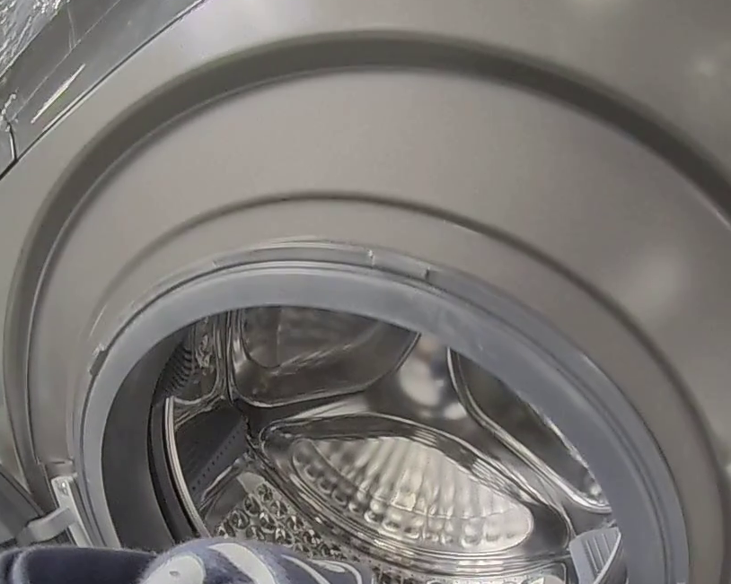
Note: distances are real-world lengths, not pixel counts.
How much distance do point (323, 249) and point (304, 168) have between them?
0.098ft

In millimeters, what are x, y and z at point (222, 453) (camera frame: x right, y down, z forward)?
(-152, 174, 468)

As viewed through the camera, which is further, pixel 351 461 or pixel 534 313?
pixel 351 461

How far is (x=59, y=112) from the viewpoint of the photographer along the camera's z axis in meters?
0.18

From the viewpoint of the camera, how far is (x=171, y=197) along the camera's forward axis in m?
0.18

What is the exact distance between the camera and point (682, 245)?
128 mm

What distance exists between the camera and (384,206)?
0.522 feet

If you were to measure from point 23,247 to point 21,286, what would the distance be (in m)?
0.03

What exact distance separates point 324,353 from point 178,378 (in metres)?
0.24

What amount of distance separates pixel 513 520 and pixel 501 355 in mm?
407

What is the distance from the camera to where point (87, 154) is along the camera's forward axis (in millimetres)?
182

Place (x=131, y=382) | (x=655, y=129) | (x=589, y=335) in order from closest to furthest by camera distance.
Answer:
(x=655, y=129), (x=589, y=335), (x=131, y=382)

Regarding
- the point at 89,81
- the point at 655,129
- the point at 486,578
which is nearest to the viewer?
the point at 655,129

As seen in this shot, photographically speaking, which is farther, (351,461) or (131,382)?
(351,461)

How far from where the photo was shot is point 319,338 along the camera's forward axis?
1.645 ft

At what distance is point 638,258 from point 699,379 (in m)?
0.04

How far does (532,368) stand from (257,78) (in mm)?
134

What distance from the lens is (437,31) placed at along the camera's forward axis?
0.437ft

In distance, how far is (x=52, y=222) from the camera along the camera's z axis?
0.20 metres

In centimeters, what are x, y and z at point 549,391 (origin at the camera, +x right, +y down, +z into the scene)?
(5.9, 3.0, 14.5)

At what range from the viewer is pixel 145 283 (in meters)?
0.20

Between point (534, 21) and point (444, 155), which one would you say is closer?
point (534, 21)

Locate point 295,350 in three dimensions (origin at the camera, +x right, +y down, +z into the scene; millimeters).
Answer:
(-78, 65, 518)
